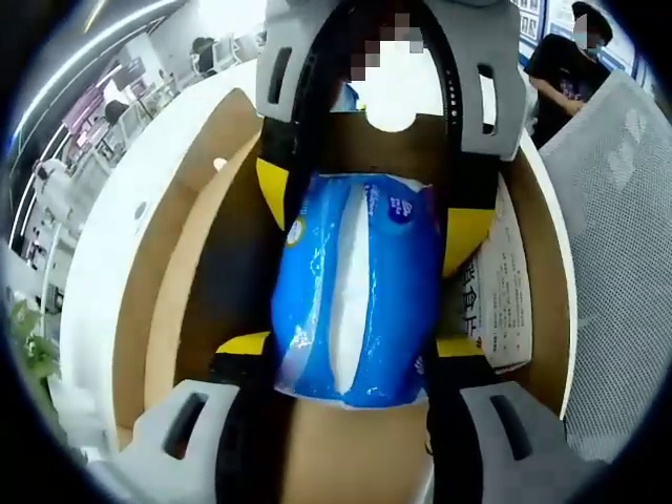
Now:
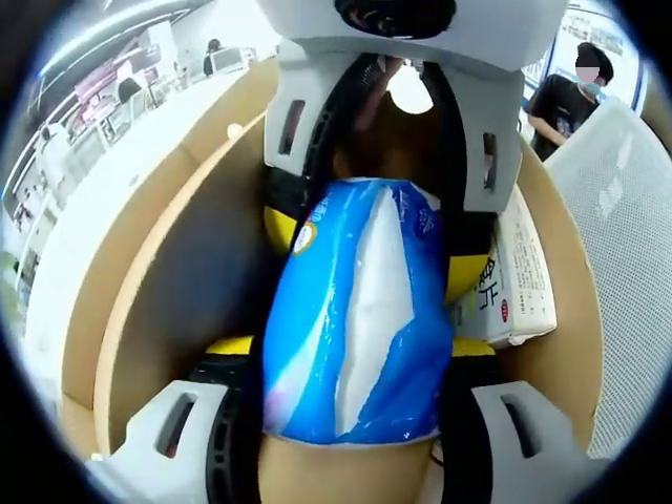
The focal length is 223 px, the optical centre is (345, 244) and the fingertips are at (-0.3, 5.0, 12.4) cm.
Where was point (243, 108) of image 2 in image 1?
[226, 140]
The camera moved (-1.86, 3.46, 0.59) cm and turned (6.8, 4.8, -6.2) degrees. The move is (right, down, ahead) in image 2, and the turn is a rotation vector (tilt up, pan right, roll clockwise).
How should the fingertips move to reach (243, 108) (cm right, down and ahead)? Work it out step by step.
Same point in image 1: (226, 140)
Lens distortion: too large to triangulate
Depth ≈ 14.6 cm
Right of the camera ≈ -8.5 cm
Down from the camera ≈ -11.3 cm
Offset = (right, down, depth) - fingertips = (-8.5, -11.3, 14.6) - (-0.3, 5.0, 12.4) = (-8.2, -16.3, 2.2) cm
Would the fingertips close on that exact spot? no
